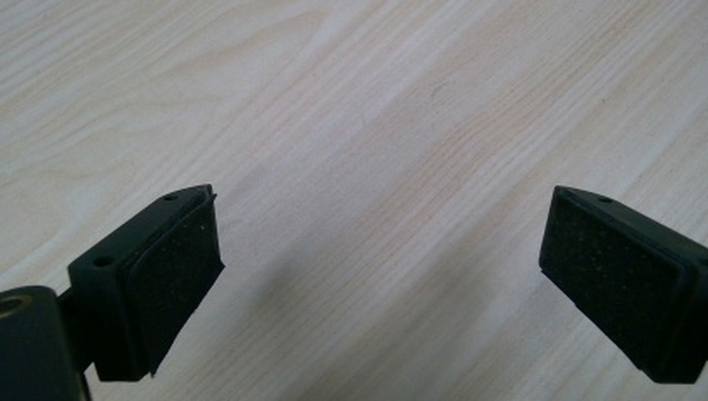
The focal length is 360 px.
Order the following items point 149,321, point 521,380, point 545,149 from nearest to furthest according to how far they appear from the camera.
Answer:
point 149,321 < point 521,380 < point 545,149

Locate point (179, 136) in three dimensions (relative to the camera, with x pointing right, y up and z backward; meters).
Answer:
(-0.066, 0.024, -0.136)

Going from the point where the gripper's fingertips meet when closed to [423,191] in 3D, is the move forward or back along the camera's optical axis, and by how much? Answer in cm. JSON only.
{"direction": "forward", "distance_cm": 1.8}

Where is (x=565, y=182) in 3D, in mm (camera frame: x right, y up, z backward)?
(76, 6, -130)

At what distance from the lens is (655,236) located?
6.7 centimetres

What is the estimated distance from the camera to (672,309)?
0.201ft

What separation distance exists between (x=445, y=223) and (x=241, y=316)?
0.07 m

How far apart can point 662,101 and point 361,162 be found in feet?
0.39

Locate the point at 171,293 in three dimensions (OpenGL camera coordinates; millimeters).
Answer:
(-37, -19, -74)

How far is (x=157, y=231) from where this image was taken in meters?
0.07

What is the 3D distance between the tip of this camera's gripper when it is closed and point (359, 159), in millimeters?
29

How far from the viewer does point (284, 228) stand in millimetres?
126

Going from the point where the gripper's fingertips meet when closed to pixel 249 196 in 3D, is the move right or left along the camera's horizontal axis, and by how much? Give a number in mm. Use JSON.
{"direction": "left", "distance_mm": 47}

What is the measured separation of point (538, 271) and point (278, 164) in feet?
0.32

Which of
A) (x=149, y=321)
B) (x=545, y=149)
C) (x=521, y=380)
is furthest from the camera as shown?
(x=545, y=149)

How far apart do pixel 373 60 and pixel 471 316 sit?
0.336ft

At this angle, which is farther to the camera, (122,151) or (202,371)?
(122,151)

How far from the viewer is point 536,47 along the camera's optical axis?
0.15 meters

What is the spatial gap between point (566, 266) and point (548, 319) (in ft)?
0.13

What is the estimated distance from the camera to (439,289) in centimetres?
11.9

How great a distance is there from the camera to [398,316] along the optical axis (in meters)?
0.12

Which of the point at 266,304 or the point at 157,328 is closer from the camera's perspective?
the point at 157,328

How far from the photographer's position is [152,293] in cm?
6.7

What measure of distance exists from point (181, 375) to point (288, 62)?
11.8cm

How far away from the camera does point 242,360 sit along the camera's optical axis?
0.11 meters

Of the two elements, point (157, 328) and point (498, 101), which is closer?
point (157, 328)

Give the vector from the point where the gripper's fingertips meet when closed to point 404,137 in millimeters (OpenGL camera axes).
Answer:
(9, 25, -24)
